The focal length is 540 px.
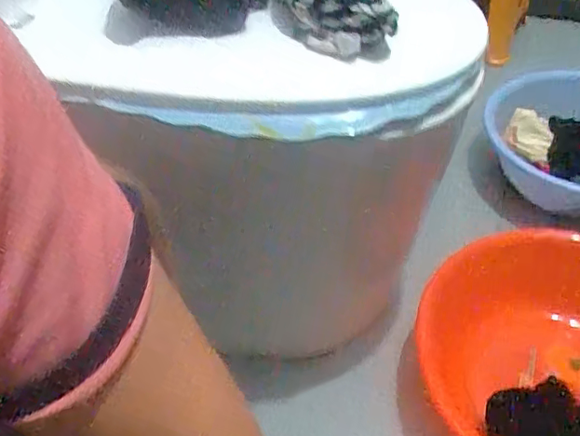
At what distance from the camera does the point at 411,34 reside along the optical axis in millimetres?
810

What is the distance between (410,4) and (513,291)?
416mm

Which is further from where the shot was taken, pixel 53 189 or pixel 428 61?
pixel 428 61

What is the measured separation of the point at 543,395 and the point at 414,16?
0.523m

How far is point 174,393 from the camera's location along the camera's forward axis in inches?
10.61

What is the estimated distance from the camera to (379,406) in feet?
2.377

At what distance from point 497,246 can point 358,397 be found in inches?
10.88

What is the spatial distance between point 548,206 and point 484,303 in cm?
26.8

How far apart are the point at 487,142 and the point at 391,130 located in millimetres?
466

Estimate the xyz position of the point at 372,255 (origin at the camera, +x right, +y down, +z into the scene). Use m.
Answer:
(0.124, 0.056, 0.801)

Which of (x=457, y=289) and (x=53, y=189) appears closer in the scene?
(x=53, y=189)

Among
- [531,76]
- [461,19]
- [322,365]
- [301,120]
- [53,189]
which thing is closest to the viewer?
[53,189]

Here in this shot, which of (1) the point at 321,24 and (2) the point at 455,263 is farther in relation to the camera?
(2) the point at 455,263

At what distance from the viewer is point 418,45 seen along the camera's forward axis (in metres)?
0.836

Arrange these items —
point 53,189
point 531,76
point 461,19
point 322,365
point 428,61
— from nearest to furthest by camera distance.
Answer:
point 53,189 → point 461,19 → point 322,365 → point 428,61 → point 531,76

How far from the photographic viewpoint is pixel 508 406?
2.011 feet

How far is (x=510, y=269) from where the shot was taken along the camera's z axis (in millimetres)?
709

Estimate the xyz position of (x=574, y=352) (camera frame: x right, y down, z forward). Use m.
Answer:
(0.374, 0.177, 0.693)

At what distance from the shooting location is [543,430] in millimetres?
597

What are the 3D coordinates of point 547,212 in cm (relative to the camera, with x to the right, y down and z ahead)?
(43.7, -0.8, 88.7)

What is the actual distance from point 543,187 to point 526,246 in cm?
19.5

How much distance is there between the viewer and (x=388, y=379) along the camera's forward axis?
2.411 feet

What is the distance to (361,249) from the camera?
2.630 feet
